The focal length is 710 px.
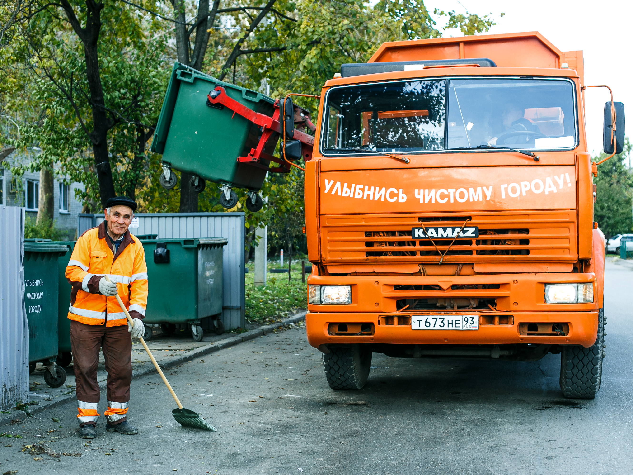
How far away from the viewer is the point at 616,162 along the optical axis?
6258 centimetres

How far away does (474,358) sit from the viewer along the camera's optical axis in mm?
6099

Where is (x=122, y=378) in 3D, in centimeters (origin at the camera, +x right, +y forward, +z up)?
(-146, 538, -106)

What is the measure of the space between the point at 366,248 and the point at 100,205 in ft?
41.2

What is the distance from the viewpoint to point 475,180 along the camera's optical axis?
5.55 meters

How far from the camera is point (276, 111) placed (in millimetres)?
7714

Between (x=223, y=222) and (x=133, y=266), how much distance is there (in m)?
5.52

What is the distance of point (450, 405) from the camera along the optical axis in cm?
604

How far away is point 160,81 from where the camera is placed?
13174 mm

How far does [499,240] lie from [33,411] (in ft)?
13.0

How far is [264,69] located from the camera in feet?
47.7

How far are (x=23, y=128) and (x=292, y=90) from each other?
5938 mm

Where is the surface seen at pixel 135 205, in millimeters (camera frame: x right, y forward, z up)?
(-1373, 5434, 242)

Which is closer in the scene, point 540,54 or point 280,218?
point 540,54

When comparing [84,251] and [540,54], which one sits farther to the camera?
[540,54]

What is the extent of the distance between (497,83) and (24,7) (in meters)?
8.59

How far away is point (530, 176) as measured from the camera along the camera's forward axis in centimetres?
548

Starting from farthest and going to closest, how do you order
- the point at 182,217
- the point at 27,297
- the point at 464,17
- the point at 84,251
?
the point at 464,17
the point at 182,217
the point at 27,297
the point at 84,251

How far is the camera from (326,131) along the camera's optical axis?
612cm

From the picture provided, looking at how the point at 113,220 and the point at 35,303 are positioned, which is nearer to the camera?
the point at 113,220

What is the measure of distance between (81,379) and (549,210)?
3708 millimetres

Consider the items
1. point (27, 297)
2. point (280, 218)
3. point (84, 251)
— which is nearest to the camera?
point (84, 251)

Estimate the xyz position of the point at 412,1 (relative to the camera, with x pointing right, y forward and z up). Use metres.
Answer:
(1.78, 13.20, 4.38)
